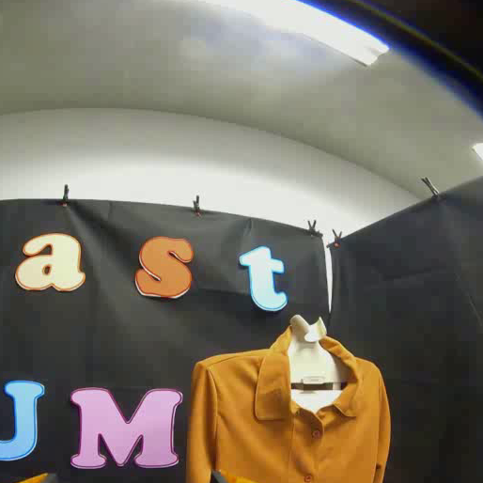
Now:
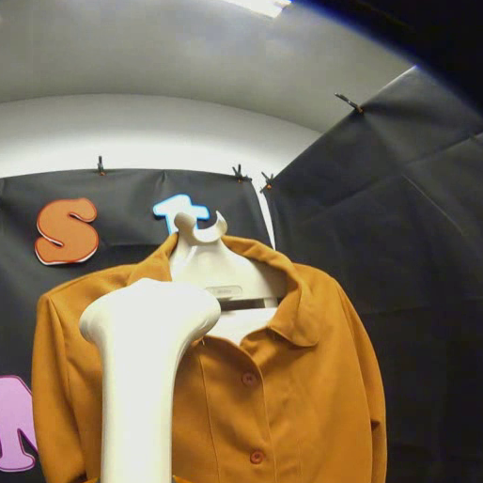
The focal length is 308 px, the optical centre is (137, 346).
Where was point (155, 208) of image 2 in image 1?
[242, 258]
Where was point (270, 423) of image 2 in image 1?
[319, 459]
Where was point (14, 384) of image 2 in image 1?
[104, 397]
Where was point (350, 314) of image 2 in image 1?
[381, 394]
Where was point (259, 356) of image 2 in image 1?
[325, 421]
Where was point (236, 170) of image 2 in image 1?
[311, 225]
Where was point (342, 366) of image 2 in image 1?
[368, 430]
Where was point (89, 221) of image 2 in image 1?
[186, 262]
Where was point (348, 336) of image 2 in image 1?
[376, 411]
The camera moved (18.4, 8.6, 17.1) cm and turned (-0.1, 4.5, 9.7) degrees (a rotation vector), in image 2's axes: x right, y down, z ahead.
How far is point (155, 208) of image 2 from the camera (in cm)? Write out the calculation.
In image 1: (242, 258)
Lens distortion: too large to triangulate
Depth ≈ 98.8 cm
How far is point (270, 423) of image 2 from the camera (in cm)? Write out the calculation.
In image 1: (319, 459)
Lens distortion: too large to triangulate
Depth ≈ 31.0 cm
